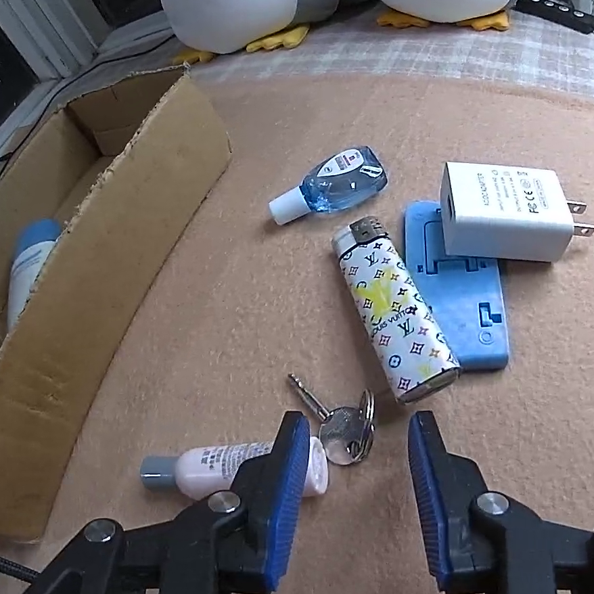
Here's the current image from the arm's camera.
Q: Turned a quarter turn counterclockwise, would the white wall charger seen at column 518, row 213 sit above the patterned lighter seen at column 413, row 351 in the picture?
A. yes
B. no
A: A.
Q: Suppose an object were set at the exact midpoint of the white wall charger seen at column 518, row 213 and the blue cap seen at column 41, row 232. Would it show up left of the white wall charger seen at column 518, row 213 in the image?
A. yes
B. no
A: A.
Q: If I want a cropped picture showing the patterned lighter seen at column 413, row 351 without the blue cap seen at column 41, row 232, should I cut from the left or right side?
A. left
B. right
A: A.
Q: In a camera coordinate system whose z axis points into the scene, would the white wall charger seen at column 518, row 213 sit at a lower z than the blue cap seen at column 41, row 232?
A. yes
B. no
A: A.
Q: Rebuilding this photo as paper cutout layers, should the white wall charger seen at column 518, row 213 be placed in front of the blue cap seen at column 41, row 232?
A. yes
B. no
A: A.
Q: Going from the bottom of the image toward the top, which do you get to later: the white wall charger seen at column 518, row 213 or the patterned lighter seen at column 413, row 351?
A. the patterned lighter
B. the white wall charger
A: B.
